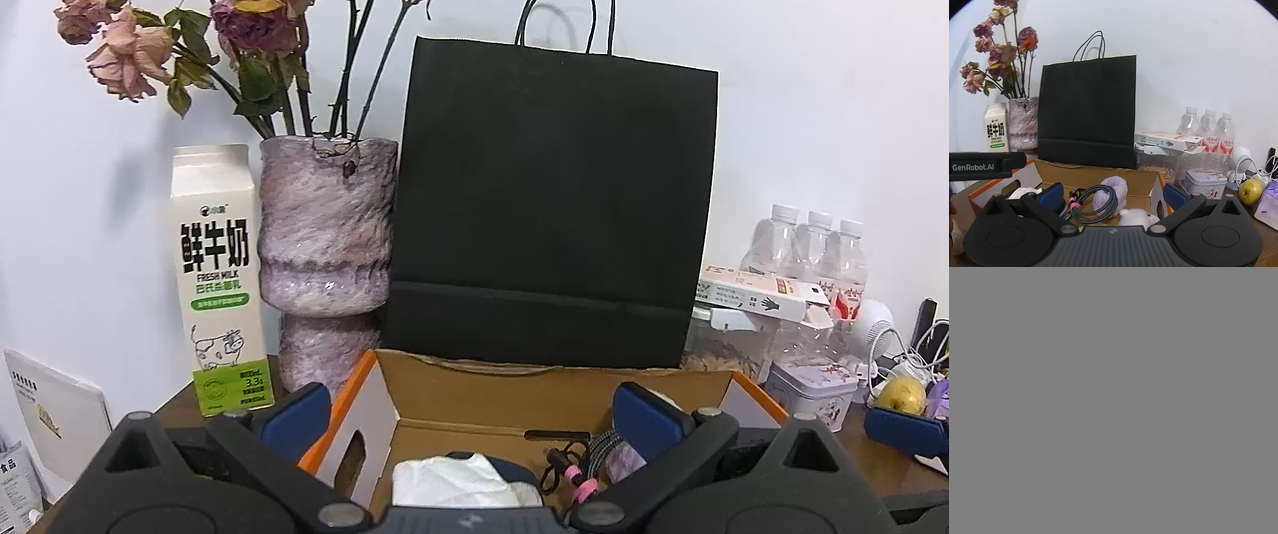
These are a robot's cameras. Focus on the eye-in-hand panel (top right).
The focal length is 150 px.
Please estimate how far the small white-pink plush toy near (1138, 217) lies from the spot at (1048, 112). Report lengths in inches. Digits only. 12.5
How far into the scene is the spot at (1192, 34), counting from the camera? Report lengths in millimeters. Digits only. 333
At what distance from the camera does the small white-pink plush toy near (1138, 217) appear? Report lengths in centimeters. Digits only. 20.6
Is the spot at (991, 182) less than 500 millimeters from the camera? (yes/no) Yes.
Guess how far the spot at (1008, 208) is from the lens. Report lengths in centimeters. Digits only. 6.1
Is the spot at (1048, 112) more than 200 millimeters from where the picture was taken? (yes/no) Yes.
